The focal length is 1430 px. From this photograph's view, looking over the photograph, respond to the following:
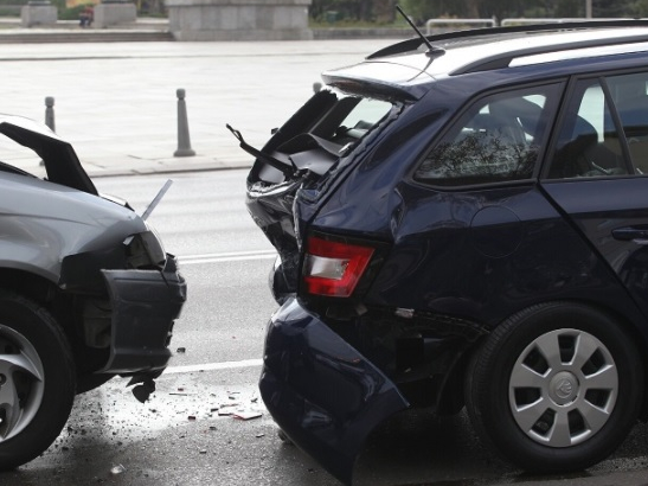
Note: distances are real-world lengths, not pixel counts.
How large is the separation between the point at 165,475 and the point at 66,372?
56cm

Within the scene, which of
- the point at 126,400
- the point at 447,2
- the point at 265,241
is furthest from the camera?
the point at 447,2

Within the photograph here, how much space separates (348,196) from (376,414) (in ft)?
2.65

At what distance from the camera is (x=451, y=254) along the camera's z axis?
17.3 ft

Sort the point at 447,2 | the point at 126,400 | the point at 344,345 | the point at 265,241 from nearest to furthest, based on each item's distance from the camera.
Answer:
the point at 344,345 < the point at 126,400 < the point at 265,241 < the point at 447,2

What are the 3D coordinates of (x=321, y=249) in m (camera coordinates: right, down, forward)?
(-0.01, 0.02, 5.30)

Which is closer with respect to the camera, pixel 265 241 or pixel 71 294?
pixel 71 294

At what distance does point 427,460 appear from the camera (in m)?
5.76

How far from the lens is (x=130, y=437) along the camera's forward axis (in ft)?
20.1

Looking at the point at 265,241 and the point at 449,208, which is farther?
the point at 265,241

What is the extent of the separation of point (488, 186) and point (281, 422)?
1.18 m

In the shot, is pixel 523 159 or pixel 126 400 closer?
pixel 523 159

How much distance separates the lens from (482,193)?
536cm

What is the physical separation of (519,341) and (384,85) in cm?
117

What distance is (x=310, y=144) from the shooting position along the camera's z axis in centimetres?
642

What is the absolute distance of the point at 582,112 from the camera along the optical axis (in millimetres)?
5579

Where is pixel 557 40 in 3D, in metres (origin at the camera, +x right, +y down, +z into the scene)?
(0.97, -0.84, 5.98)

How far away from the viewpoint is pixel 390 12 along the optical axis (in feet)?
260

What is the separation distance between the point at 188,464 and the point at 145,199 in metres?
9.59

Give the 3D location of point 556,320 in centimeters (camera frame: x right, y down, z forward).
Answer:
(86, 29, 534)

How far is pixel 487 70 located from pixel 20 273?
6.48ft

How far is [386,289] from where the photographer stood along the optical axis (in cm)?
523

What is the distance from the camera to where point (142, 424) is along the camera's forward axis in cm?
633
